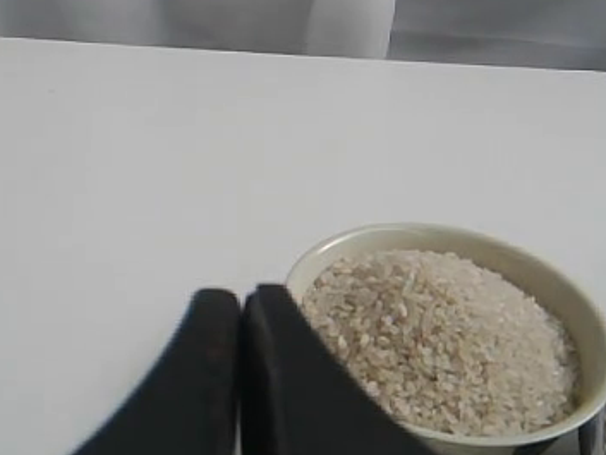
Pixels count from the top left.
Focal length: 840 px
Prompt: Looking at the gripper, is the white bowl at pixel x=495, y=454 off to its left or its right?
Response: right

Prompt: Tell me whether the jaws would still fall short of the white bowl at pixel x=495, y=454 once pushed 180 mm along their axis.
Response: no

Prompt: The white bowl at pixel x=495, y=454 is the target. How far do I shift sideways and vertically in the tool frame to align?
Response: 83 mm to the right, 115 mm down

